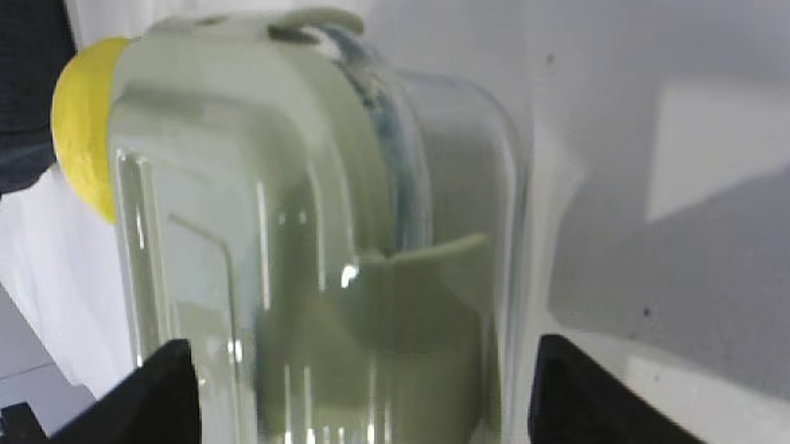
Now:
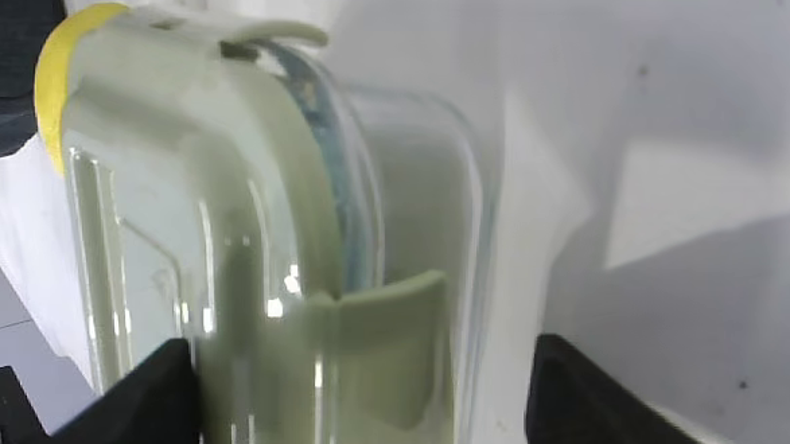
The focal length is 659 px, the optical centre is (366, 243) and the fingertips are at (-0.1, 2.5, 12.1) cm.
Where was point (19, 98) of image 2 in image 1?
[37, 132]
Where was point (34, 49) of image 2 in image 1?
[48, 86]
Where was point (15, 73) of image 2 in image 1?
[32, 109]
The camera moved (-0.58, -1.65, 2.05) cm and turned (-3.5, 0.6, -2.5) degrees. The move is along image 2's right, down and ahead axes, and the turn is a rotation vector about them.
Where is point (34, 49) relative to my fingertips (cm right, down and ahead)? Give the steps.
Same point in image 1: (48, 86)
Lens distortion: small
With the camera's turn undone = (48, 86) rotated by (3.5, -0.6, 2.5) degrees = (42, 28)
Parallax in y = 28 − 49 = -21 px
Pixels from centre = 28 − 243 = -215 px
Depth = (focal length × move down − pixels from centre × move ahead) ÷ parallax = (659 × (-1.65) − (-215) × 2.05) ÷ (-21) = (-1087.35 − (-440.75)) ÷ (-21) = -646.6 ÷ (-21) = 30.8 cm
Right of the camera ≈ -15.4 cm
Down from the camera ≈ -9.0 cm
From the fingertips = (right, down, depth) − fingertips = (-15.4, -9.0, 30.8) − (-0.1, 2.5, 12.1) = (-15.3, -11.5, 18.7) cm
If I closed now, would that point be between the fingertips? no
